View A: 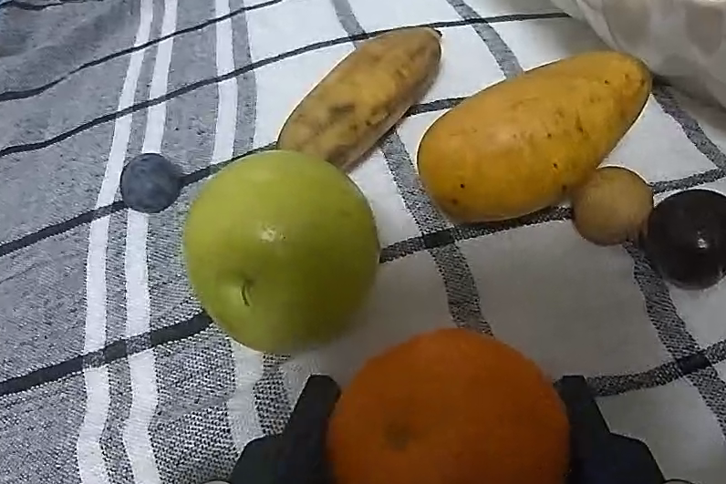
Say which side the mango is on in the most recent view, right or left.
right
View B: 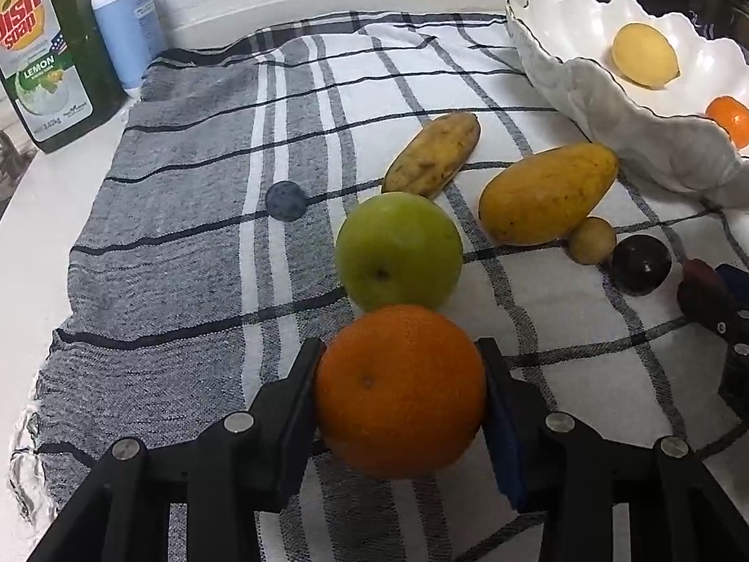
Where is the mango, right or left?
right
